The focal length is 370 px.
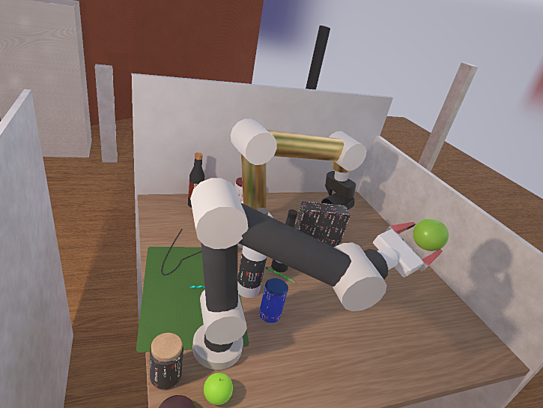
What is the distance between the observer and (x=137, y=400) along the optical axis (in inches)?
63.90

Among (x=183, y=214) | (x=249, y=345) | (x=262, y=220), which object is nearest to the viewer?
(x=262, y=220)

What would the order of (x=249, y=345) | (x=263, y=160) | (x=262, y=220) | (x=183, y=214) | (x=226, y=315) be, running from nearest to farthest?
(x=262, y=220), (x=226, y=315), (x=249, y=345), (x=263, y=160), (x=183, y=214)

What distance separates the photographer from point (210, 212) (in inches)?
25.78

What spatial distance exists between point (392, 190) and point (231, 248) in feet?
3.616

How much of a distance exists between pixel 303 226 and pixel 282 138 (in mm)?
314

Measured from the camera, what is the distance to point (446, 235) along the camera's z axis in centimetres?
90.5

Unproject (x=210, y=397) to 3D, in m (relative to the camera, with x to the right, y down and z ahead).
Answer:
(-0.137, 0.430, 0.803)

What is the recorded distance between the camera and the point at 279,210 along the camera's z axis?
1606mm

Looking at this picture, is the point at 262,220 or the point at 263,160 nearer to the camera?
the point at 262,220

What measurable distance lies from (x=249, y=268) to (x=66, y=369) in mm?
1180

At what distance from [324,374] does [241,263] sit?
377 mm

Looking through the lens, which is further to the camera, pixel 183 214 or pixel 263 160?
pixel 183 214

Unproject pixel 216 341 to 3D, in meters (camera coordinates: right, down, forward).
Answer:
(-0.131, 0.326, 0.857)

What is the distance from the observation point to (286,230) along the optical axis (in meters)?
0.726

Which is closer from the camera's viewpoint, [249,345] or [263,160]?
[249,345]

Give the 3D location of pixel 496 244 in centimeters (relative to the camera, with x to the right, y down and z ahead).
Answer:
(71.9, 13.1, 118.4)

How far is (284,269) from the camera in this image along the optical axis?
4.132 feet

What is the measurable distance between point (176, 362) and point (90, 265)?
68.47 inches

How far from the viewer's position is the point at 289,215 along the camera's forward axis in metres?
1.162

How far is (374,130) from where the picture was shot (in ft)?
5.646

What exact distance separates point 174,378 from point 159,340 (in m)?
0.098

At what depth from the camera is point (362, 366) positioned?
99.4cm
